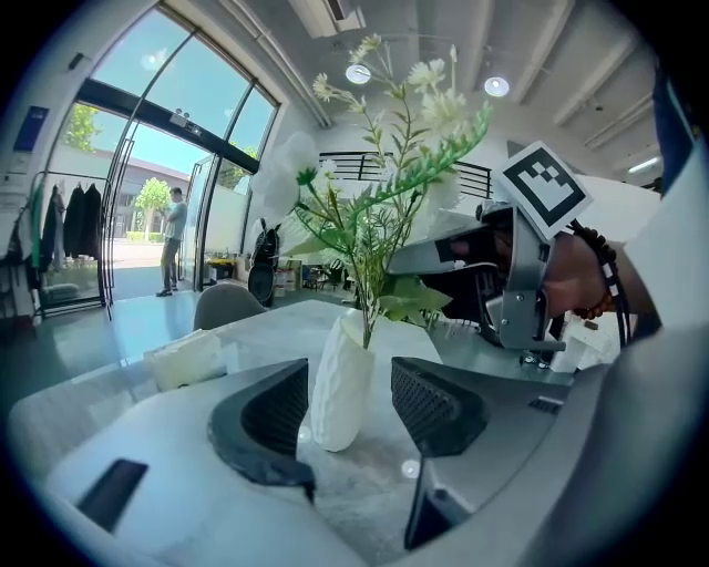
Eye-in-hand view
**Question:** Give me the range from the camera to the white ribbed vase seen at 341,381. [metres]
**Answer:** 0.154 meters.

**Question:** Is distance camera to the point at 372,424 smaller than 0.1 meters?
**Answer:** Nope.

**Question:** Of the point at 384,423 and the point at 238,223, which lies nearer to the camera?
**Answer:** The point at 384,423.

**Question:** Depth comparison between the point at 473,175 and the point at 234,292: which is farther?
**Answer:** The point at 473,175.

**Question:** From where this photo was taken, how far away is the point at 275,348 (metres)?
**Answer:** 0.422 meters.

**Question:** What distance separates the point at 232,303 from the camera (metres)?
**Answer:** 0.700 meters.

